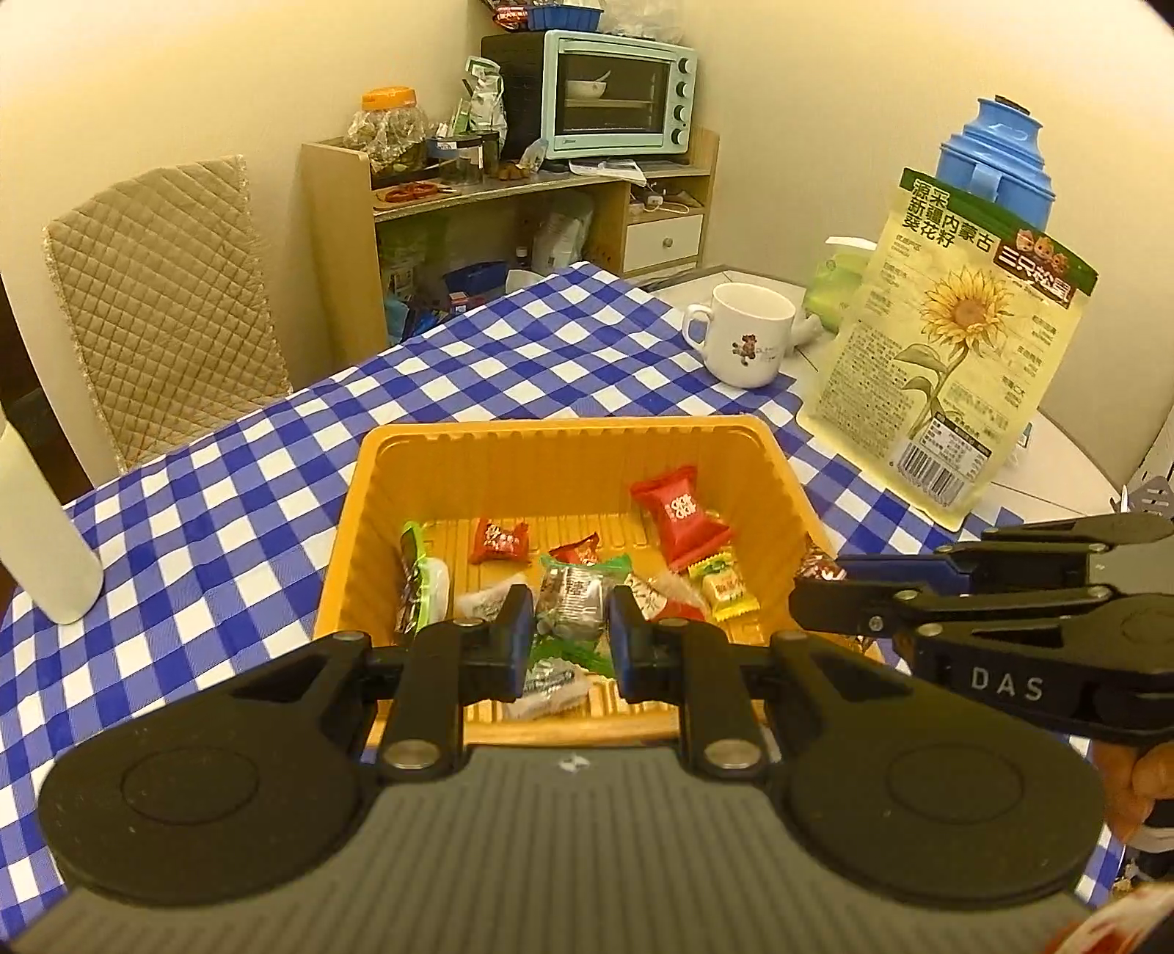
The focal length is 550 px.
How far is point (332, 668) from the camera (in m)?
0.079
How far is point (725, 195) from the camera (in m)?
1.249
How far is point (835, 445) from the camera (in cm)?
46.3
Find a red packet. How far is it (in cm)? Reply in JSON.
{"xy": [690, 534], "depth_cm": 35.1}
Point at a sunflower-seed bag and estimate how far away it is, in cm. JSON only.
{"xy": [963, 312], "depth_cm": 35.1}
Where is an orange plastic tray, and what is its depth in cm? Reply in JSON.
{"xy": [552, 475], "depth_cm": 36.9}
